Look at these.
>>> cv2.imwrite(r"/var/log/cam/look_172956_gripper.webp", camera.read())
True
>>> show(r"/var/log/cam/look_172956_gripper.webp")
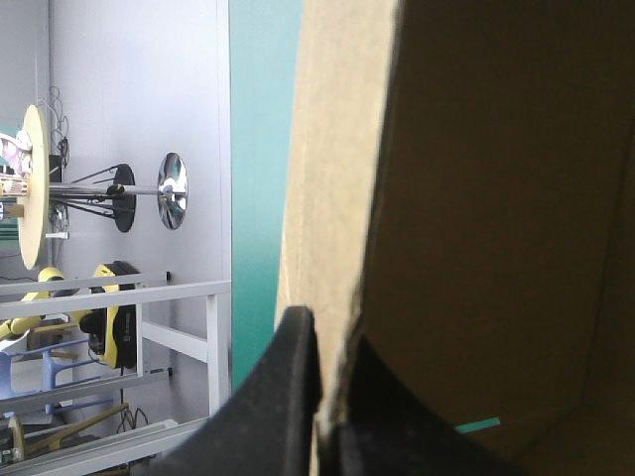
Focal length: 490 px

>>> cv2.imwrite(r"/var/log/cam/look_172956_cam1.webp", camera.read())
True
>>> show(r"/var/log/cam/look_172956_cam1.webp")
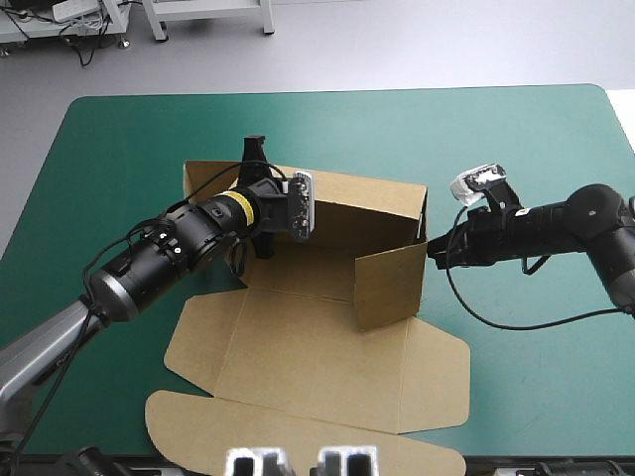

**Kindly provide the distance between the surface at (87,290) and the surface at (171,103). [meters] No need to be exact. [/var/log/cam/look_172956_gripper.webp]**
Around 1.5 meters

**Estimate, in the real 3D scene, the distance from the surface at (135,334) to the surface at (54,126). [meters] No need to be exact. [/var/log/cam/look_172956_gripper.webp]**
Around 2.9 meters

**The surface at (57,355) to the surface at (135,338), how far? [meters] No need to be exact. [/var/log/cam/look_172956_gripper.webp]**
Around 1.5 meters

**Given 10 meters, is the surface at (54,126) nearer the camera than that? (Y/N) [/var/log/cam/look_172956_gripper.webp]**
Y

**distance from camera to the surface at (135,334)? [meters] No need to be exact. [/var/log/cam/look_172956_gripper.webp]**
Around 3.4 meters

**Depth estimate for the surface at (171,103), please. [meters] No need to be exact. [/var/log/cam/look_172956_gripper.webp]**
Around 3.1 meters

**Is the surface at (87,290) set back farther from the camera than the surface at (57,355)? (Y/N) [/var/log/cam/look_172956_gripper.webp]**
N

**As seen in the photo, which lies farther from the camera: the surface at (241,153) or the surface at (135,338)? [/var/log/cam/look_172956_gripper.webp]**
The surface at (135,338)

